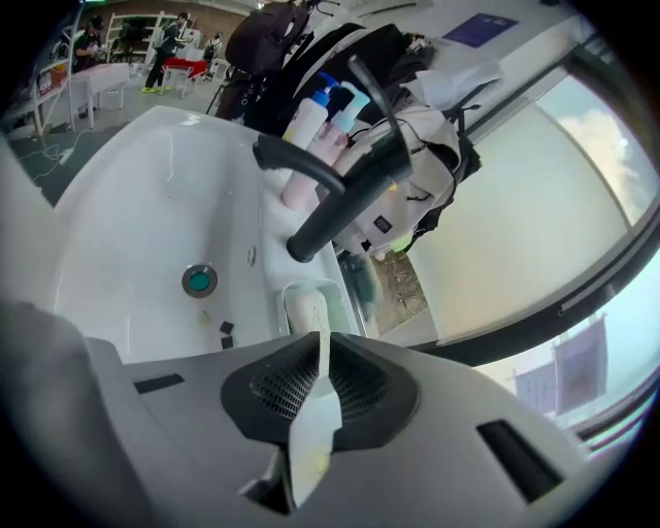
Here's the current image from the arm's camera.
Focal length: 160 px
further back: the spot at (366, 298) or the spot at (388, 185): the spot at (366, 298)
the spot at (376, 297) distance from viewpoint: 1.44 meters
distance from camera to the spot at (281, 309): 0.16 meters
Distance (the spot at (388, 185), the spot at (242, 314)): 0.24 meters
